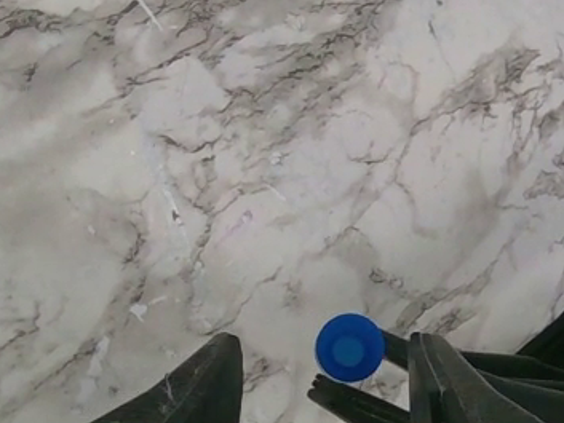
[request] depth of pixel (422,91)
Give it in inches.
[reply] ~16.3 in.
[request] depth of pixel (552,272)
Give it in inches.
[reply] ~20.4 in.
[request] depth of pixel (243,316)
Give it in inches.
[reply] ~14.1 in.
[request] depth of pixel (446,117)
Give it in inches.
[reply] ~16.8 in.
